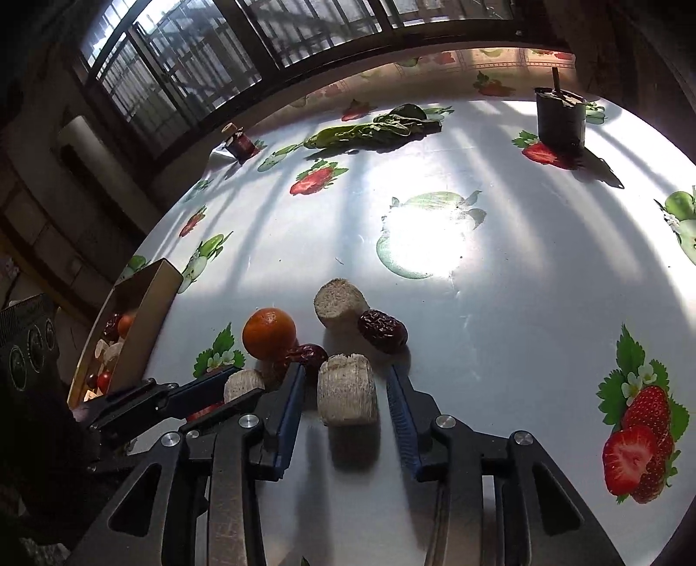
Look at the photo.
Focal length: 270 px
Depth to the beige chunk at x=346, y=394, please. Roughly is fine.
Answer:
10 cm
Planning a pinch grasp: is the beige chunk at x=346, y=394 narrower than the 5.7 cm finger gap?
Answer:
Yes
